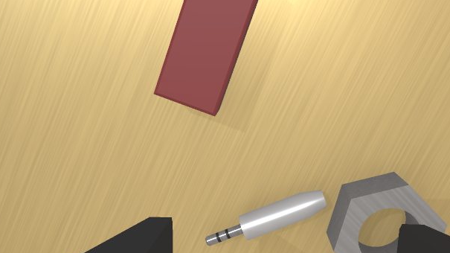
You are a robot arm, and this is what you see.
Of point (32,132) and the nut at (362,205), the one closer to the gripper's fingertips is the nut at (362,205).
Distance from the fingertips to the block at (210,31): 2.6 inches.
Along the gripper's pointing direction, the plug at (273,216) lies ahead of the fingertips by 1.8 inches.
